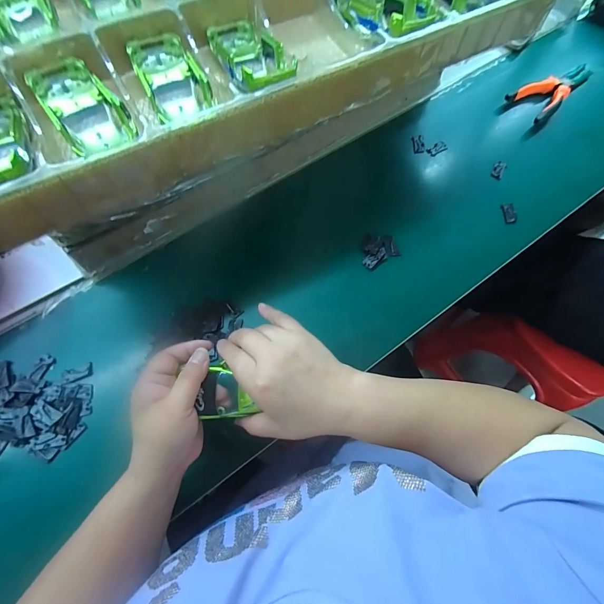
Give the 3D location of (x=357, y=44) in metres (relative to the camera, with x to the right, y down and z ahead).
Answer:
(0.068, -0.314, 0.397)

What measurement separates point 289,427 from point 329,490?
6.0 cm

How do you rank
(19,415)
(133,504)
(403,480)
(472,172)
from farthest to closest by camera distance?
(472,172)
(19,415)
(133,504)
(403,480)

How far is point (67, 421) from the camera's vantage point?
1.208ft

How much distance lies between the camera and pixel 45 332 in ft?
1.341

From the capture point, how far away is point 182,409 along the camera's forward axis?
0.288 m

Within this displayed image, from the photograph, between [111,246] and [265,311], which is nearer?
[265,311]

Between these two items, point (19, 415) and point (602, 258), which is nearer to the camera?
point (19, 415)

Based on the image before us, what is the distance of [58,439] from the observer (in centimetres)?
36.2

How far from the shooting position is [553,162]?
54.7 cm

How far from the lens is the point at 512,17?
0.354 m

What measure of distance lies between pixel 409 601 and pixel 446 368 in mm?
921

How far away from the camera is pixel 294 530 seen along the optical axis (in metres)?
0.253

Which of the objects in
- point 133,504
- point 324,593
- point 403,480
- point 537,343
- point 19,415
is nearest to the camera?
point 324,593

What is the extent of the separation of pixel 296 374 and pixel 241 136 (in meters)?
0.222

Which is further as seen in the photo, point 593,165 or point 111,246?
point 593,165

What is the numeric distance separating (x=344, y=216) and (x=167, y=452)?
1.402ft

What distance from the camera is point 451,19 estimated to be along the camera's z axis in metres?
0.333

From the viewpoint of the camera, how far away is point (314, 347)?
12.13 inches

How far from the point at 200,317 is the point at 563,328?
2.401ft

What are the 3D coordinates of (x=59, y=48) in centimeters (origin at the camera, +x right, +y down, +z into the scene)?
(-22.0, -23.0, 29.5)

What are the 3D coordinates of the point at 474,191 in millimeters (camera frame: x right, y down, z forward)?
(275, -176, 519)

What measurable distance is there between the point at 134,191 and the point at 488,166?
1.717 feet
